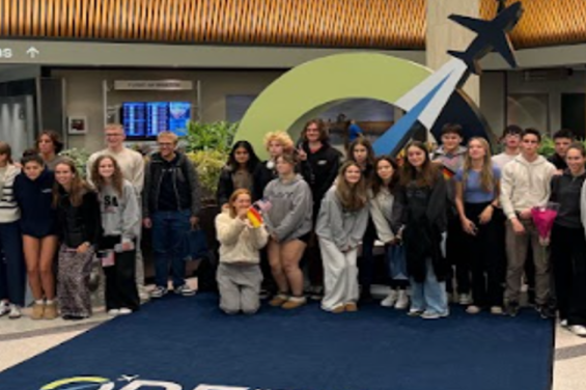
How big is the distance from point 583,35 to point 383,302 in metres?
11.2

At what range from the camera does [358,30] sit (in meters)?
17.4

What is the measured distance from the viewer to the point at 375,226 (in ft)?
24.1

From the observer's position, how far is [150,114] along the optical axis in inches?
646

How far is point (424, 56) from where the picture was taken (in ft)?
61.3

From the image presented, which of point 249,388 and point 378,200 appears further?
point 378,200

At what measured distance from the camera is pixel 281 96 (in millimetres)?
9194

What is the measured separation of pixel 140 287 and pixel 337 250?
2.24m

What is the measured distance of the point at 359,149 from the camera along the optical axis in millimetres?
7482

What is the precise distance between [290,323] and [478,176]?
1933 millimetres

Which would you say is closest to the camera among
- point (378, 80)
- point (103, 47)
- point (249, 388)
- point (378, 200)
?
point (249, 388)

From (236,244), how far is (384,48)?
37.1ft

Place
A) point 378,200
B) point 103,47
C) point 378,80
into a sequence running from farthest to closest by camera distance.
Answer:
point 103,47 > point 378,80 > point 378,200

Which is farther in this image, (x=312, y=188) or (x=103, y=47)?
(x=103, y=47)

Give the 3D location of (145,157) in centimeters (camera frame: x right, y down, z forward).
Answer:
(-145, -38, 874)

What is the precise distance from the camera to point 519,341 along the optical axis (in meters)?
6.30

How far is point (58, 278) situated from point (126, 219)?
28.2 inches

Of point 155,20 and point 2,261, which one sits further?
point 155,20

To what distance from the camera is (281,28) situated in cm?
1672

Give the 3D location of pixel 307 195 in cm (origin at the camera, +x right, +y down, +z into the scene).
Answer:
(13, 0, 742)

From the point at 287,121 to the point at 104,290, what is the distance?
2.67 meters

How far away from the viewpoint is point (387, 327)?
6.80m

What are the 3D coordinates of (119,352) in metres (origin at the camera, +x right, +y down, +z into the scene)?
(-1.20, 1.09, 6.29)
